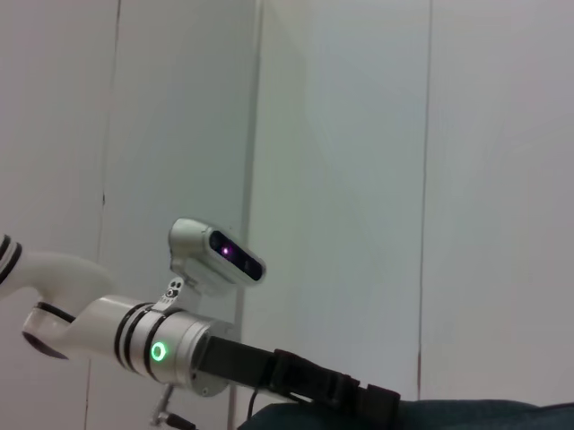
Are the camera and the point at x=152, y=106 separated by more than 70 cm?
yes
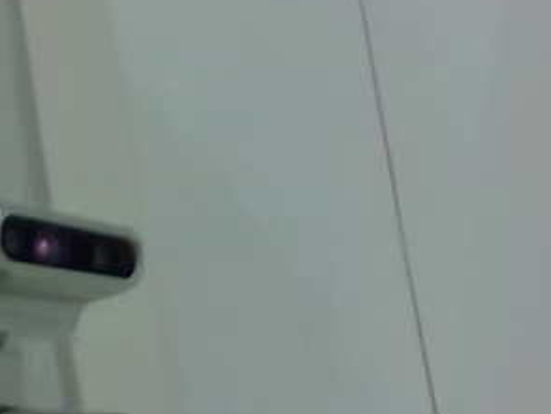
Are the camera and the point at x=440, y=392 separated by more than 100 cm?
no
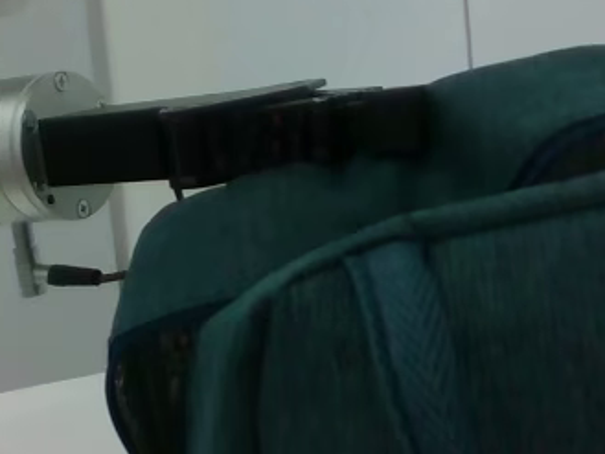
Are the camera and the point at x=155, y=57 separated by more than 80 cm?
yes
